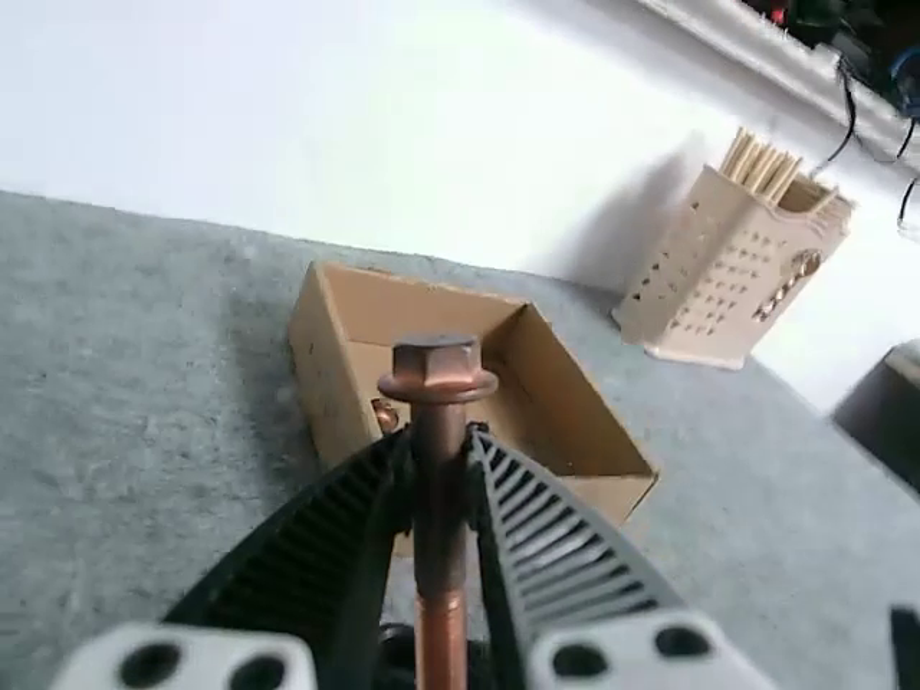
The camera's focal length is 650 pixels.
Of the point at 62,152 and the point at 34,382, the point at 62,152 is higher.
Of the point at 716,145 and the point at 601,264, the point at 716,145 is higher.
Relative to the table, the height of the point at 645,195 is 4 inches.
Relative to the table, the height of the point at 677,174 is 5 inches.
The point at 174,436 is 0 inches above the table.
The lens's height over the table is 8 inches.
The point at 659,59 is 8 inches above the table.
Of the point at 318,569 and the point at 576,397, the point at 576,397 is lower.
